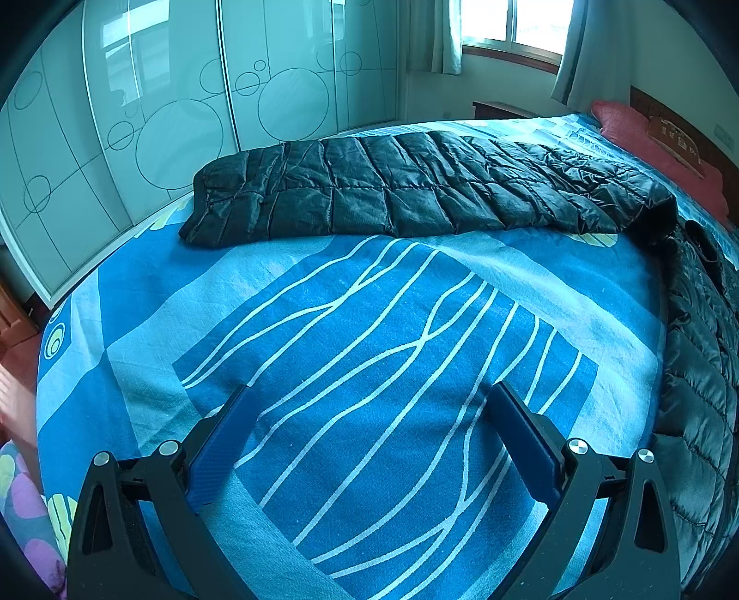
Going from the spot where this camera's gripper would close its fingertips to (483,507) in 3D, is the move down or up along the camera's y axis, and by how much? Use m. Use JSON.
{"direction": "down", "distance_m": 0.033}

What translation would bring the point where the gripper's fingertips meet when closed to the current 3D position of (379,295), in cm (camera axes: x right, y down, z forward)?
(0.4, -4.1, 0.2)

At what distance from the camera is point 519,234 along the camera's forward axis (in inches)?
6.37

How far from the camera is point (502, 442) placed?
3.46 inches

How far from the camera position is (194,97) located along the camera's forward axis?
35.24 inches

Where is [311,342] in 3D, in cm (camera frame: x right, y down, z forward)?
(-2.5, 1.4, 11.6)

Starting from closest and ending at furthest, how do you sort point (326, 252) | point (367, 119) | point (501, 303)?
point (501, 303), point (326, 252), point (367, 119)

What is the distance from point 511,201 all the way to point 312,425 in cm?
17.6

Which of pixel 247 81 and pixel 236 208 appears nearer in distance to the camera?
pixel 236 208

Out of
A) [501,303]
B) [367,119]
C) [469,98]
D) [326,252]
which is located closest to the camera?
[501,303]

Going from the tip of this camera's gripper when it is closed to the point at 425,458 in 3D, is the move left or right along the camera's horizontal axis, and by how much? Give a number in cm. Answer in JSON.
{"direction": "right", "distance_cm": 1.8}

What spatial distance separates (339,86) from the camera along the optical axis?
1.410 meters

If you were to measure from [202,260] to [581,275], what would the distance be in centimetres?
23.6

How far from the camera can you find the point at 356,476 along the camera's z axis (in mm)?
82

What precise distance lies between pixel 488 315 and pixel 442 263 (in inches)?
1.48

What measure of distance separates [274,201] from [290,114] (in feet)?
5.413

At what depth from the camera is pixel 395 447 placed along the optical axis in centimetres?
8.9

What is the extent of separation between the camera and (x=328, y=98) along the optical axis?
1424 mm

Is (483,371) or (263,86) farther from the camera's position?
(263,86)

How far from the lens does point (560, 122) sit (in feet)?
2.204

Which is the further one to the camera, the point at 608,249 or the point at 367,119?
the point at 367,119

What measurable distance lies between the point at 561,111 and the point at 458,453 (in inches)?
73.10

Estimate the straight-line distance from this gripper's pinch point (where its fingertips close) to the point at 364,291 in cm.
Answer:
4.3

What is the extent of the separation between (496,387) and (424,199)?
0.412ft

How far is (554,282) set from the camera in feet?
0.449

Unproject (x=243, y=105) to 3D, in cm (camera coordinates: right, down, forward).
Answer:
(-69.2, -109.3, 111.4)

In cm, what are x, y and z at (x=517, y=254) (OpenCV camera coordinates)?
(8.6, -3.2, 15.0)
